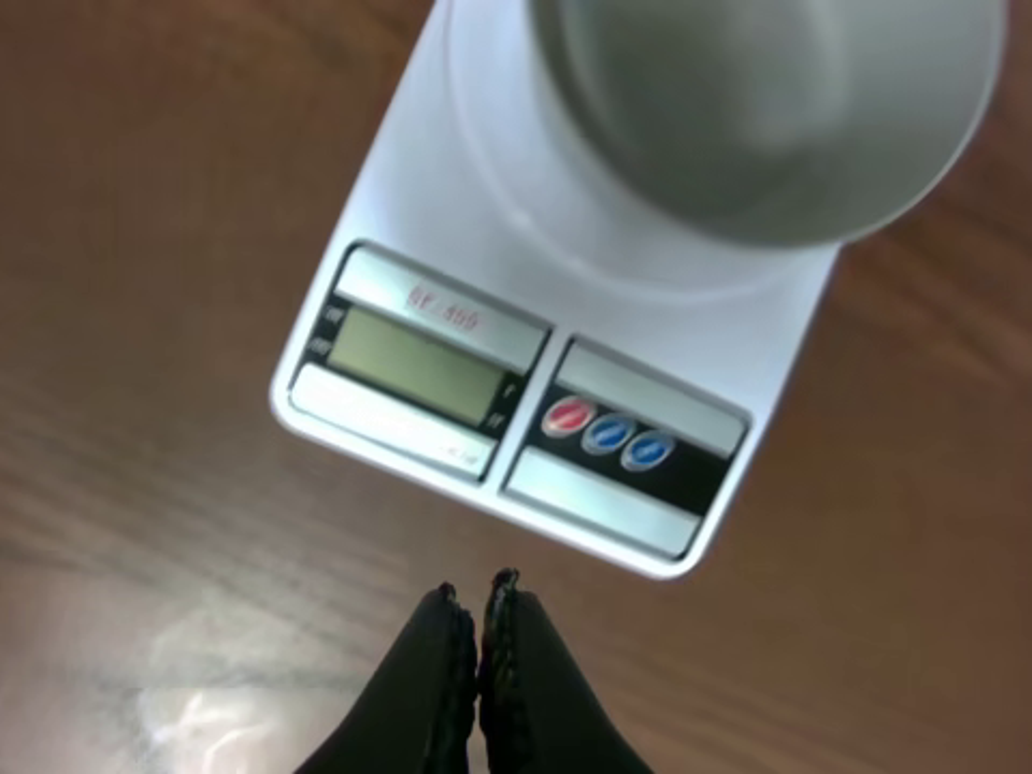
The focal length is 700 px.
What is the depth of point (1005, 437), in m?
0.264
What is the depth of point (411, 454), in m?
0.221
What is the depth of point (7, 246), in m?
0.217
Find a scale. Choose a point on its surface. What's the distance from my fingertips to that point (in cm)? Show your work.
Where the fingertips would meet: pixel (475, 634), depth ≈ 9.5 cm
Scale: pixel (542, 345), depth ≈ 22.0 cm
Ahead = object depth − fingertip depth = 22.0 − 9.5 = 12.5 cm
Right of the fingertips ≈ 2.0 cm
Down from the fingertips ≈ -4.7 cm
Total distance = √(ahead² + right² + down²) = √(12.5² + 2.0² + (-4.7)²) = 13.5 cm
